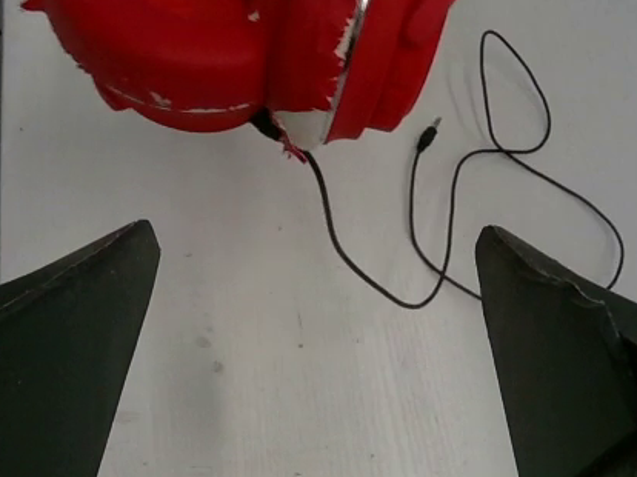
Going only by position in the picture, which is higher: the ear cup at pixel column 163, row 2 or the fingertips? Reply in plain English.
The ear cup at pixel column 163, row 2 is higher in the picture.
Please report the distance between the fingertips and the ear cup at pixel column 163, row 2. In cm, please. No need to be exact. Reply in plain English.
Straight-line range from the fingertips to the ear cup at pixel column 163, row 2: 10 cm.
